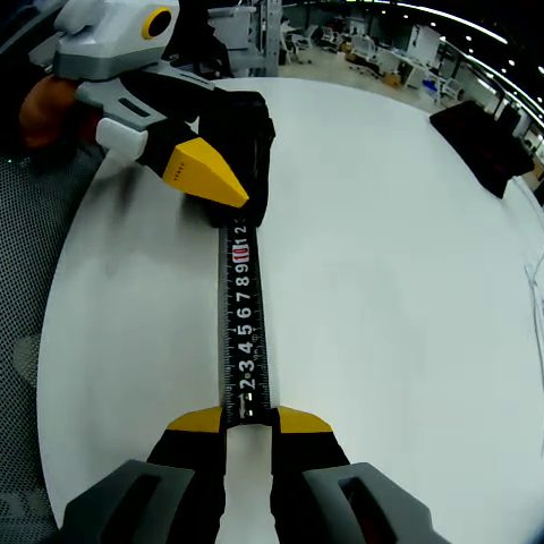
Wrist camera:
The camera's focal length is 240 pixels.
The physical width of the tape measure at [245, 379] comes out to 0.9 inches.
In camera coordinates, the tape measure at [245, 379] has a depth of 4.4 inches.
